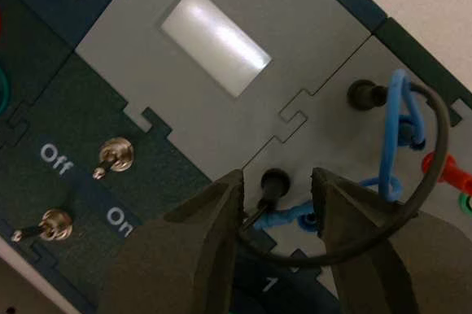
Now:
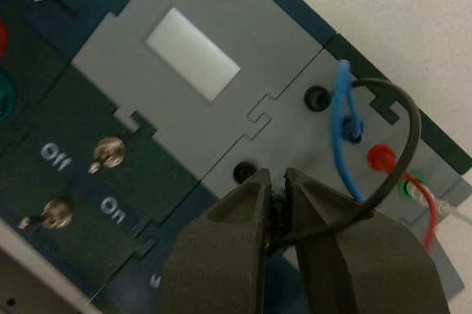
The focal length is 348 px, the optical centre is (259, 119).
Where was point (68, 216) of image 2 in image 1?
[68, 228]
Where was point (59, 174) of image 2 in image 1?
[59, 180]
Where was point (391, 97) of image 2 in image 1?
[452, 95]
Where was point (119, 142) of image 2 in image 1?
[127, 144]
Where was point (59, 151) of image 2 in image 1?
[58, 153]
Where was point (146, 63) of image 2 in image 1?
[161, 51]
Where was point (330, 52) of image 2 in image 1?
[380, 39]
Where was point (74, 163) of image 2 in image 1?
[76, 167]
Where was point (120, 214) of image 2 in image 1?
[128, 226]
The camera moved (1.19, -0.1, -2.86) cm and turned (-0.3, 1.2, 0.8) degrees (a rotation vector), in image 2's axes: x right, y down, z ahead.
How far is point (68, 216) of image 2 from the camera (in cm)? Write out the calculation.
Match in image 1: (68, 228)
Lens distortion: small
Corrected for the turn = (68, 228) rotated by (0.3, -1.2, -0.8) degrees = (60, 230)
Shift in y = 230 − 216 = 14 px
Pixels from centre = 230 − 119 = 111 px
Depth = (focal length × move down − pixels from centre × move ahead) / shift = (348 × (-0.1) − 111 × (-2.86)) / 14 = (-34.8 − (-317.46)) / 14 = 282.66 / 14 = 20.2 cm
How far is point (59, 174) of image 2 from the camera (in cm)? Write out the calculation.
Match in image 1: (59, 180)
Lens distortion: small
Corrected for the turn = (59, 180) rotated by (0.3, -1.2, -0.8) degrees = (50, 182)
Shift in x = 50 − 59 = -9 px, too small to triangulate
Estimated depth ≈ 20.4 cm
